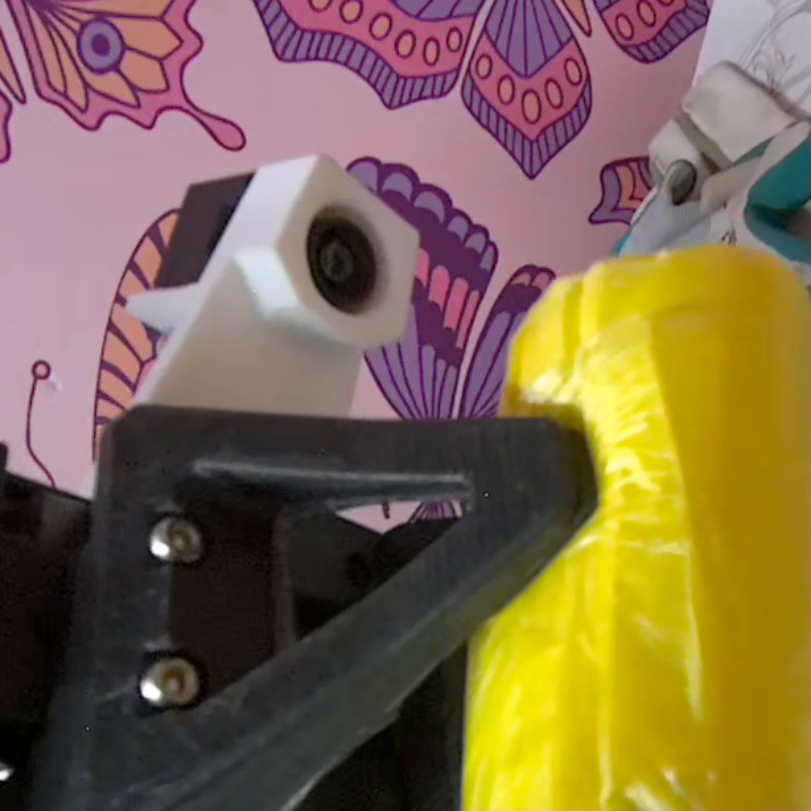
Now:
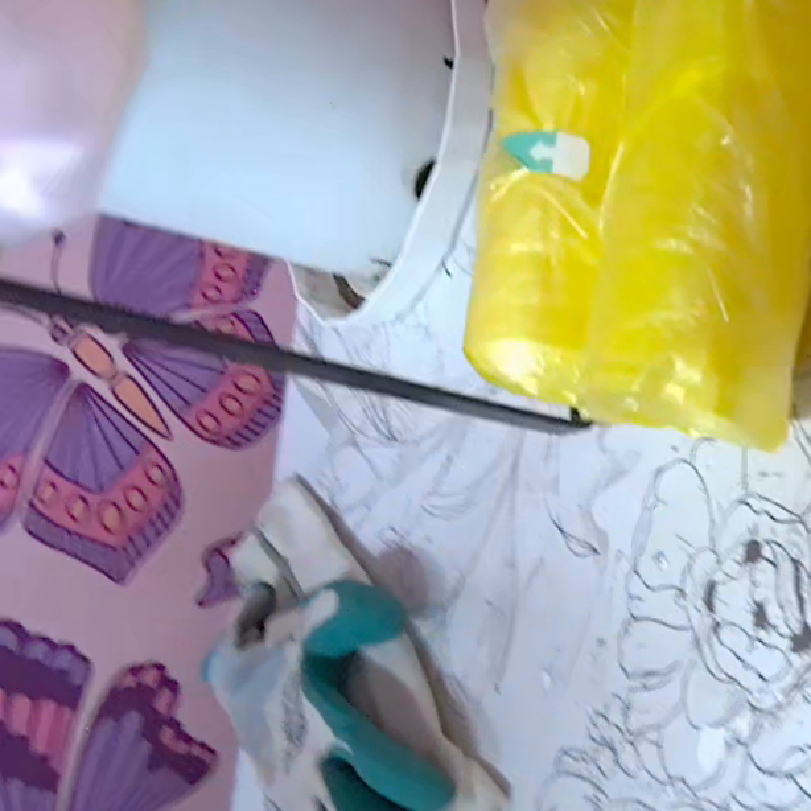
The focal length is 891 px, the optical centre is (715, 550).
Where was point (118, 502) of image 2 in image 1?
[538, 92]
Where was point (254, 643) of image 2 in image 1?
[686, 204]
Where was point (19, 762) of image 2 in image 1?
[433, 331]
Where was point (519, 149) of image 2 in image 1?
out of view
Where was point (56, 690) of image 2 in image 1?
[468, 270]
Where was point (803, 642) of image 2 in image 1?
out of view
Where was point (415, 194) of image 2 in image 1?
out of view
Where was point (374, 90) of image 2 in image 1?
out of view
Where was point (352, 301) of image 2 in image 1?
out of view
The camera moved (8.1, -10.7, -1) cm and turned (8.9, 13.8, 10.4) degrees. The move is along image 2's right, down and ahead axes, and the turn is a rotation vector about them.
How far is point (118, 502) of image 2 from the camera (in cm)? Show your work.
In image 1: (538, 92)
Lens distortion: small, but non-square pixels can throw off triangulation
Estimated depth ≈ 50.6 cm
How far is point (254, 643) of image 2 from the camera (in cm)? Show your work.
In image 1: (686, 204)
Lens distortion: small, but non-square pixels can throw off triangulation
Estimated depth ≈ 40.0 cm
